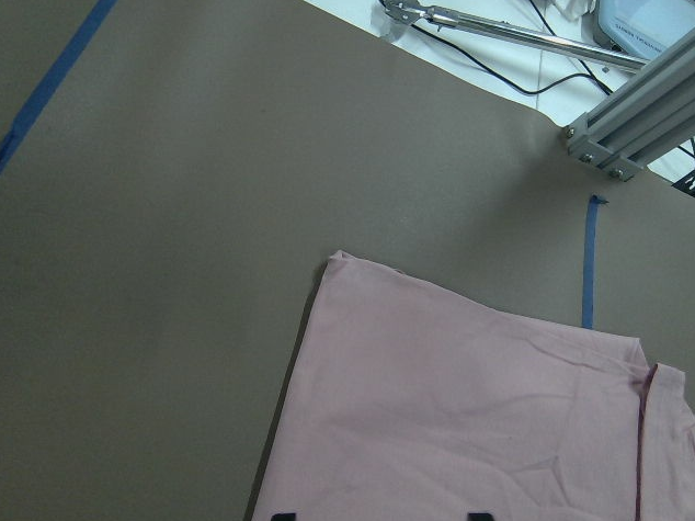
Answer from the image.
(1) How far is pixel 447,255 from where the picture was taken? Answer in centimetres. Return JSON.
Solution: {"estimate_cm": 36.5}
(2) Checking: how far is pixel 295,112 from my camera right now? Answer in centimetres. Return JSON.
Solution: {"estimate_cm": 36.3}
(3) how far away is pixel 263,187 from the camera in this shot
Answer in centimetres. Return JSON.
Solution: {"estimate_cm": 33.3}
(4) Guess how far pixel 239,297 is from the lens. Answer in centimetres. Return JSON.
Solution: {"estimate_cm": 30.1}
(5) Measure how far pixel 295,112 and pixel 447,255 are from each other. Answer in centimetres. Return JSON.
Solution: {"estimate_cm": 14.9}
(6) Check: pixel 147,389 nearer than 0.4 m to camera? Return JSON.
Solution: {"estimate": true}
